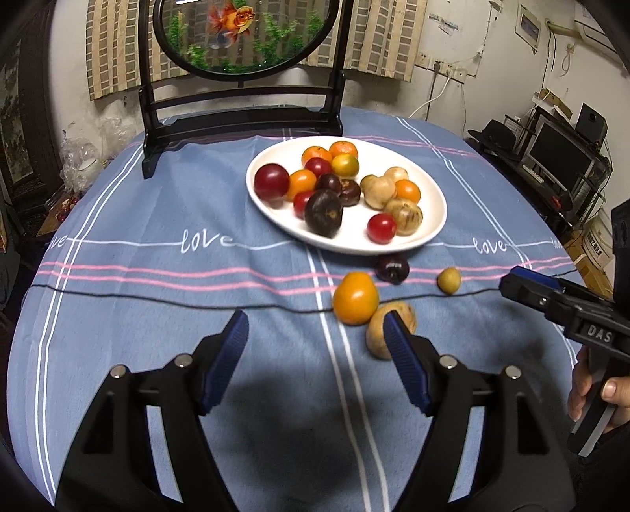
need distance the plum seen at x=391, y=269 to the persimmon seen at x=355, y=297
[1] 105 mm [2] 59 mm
2

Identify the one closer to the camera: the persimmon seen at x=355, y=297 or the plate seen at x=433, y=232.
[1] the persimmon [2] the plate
1

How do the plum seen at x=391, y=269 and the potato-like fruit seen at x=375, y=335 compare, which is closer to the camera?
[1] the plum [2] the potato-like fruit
2

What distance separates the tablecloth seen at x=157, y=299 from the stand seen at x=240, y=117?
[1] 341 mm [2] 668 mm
1

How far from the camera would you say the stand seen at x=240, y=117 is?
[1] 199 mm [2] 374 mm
2

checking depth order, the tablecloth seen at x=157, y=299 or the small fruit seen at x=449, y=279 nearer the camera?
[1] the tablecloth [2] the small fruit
1

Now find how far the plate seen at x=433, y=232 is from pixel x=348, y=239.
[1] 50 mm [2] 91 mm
2

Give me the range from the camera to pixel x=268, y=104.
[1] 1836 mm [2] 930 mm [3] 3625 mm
2

